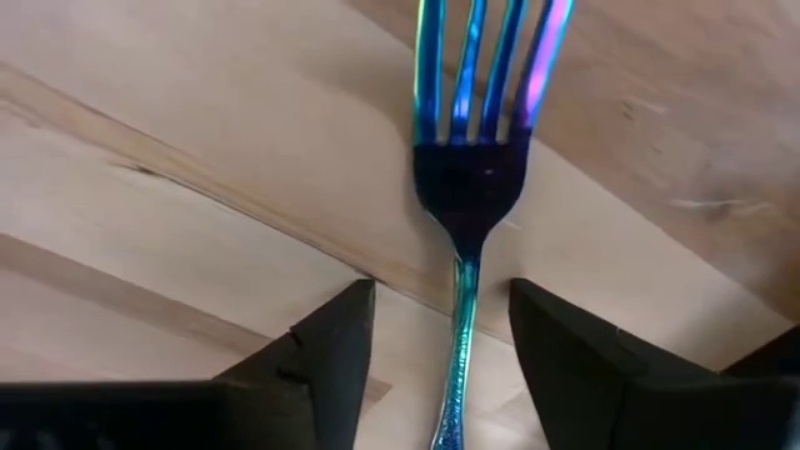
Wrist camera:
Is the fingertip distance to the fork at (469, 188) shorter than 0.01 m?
No.
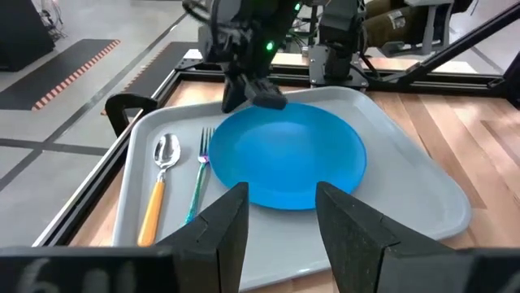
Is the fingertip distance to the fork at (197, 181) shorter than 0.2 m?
No.
